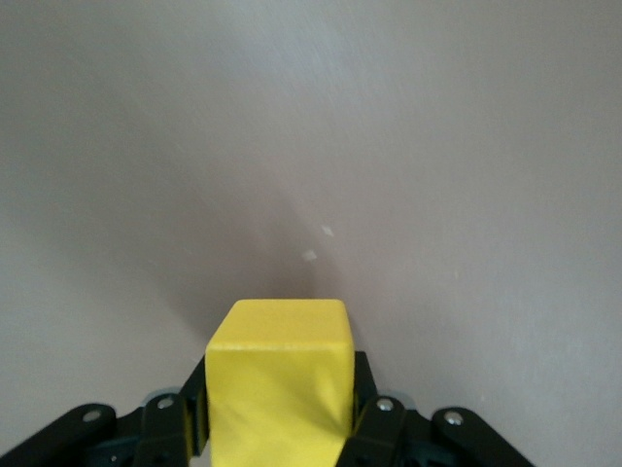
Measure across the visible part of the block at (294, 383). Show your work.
Real size ≈ 4.8 cm
Edge pixels: (207, 383), (353, 383)
Size in pixels = 353 - 207 = 146 px
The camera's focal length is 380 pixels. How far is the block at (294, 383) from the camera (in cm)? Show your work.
Distance from the camera = focal length · real size / size in pixels = 380 · 4.8 / 146 = 12.5 cm
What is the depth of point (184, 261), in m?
0.200
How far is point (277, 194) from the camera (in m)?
0.192
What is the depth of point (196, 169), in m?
0.194
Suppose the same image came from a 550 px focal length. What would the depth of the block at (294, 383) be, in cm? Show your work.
Distance from the camera = focal length · real size / size in pixels = 550 · 4.8 / 146 = 18.1 cm
